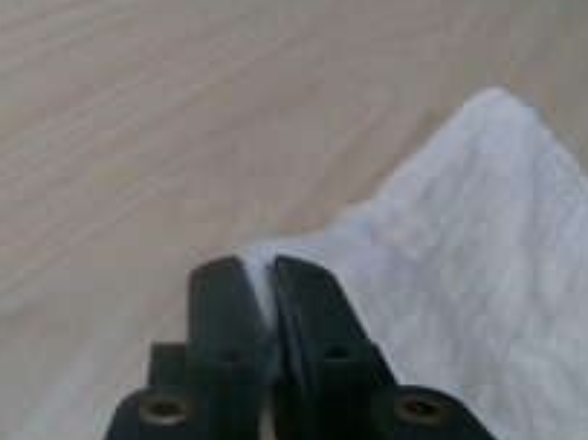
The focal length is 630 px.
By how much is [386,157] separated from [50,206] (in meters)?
0.156

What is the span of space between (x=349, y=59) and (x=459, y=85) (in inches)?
2.58

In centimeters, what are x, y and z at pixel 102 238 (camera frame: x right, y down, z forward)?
(-6.7, 0.7, 21.4)

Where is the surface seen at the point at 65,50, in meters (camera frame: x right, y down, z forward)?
(-0.103, -0.076, 0.275)

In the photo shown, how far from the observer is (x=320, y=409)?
76 mm

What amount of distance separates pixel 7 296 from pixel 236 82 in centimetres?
15.9

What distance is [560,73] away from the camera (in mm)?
421

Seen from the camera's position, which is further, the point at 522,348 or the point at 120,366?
the point at 522,348

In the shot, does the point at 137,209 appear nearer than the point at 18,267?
No

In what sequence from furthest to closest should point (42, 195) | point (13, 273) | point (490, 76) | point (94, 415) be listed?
point (490, 76) → point (42, 195) → point (13, 273) → point (94, 415)

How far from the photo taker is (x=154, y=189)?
9.37 inches

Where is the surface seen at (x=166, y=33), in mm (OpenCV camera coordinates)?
(-63, -91, 310)

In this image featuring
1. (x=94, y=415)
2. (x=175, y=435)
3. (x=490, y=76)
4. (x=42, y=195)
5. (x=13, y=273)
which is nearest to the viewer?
(x=175, y=435)

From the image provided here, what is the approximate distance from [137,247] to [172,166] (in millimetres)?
45

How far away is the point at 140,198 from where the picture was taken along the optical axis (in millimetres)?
233

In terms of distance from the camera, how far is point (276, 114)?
29.6 cm

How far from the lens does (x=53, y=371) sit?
0.573 feet

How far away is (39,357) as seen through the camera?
6.94 inches

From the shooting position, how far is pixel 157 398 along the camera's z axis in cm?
6.9

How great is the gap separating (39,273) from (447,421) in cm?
16.0

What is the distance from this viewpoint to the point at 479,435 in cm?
6.8

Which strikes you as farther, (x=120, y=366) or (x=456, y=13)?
(x=456, y=13)

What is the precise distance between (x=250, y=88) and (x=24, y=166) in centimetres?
11.9
